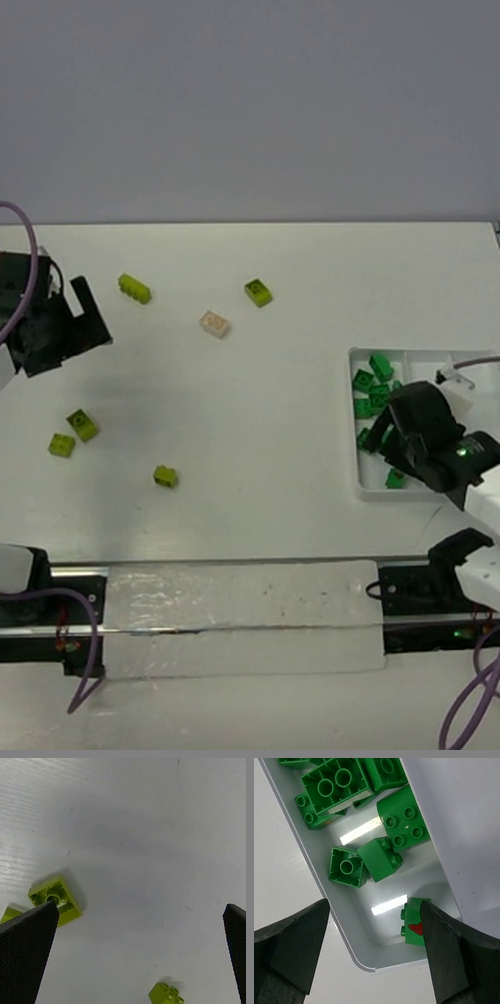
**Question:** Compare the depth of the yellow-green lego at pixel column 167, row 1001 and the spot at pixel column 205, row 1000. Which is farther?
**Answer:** the spot at pixel column 205, row 1000

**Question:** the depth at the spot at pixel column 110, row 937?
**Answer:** 31.8 centimeters

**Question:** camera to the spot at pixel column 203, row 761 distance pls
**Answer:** 27.9 centimeters

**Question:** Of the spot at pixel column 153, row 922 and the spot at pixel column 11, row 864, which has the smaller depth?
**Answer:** the spot at pixel column 11, row 864

